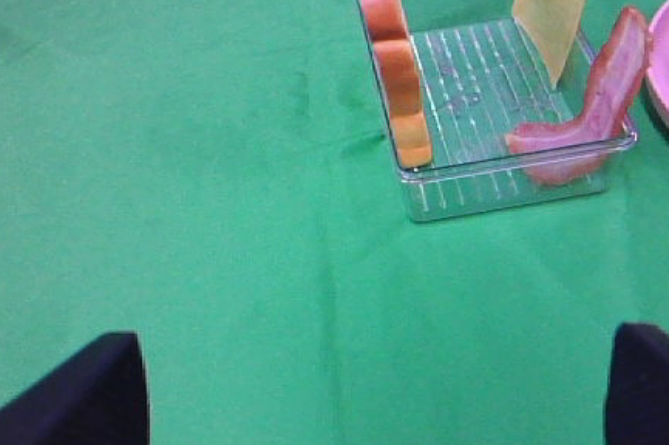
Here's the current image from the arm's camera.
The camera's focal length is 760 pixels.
1. If someone blew on the green cloth located at (138, 144) from the side facing away from the middle of the photo, which way would it drift in the image, right or left?
right
2. If someone accidentally deleted half the image and the part of the green cloth located at (138, 144) survived, which half went, right or left?
right
